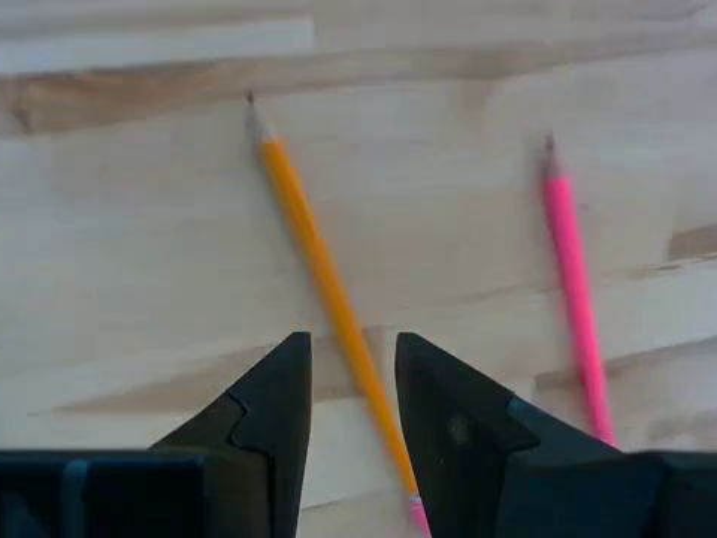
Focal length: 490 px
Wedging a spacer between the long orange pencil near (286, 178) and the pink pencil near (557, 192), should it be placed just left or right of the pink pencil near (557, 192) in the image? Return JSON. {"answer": "left"}
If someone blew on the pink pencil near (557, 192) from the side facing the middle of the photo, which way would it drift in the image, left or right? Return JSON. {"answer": "right"}
